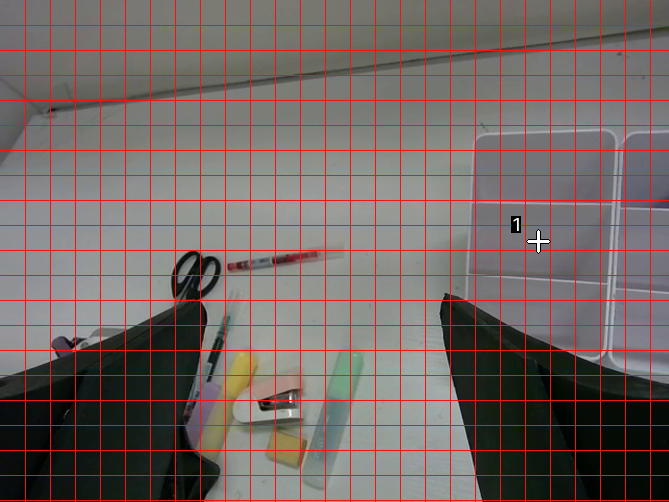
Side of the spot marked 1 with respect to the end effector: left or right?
right

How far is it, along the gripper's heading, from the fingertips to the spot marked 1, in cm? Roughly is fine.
14

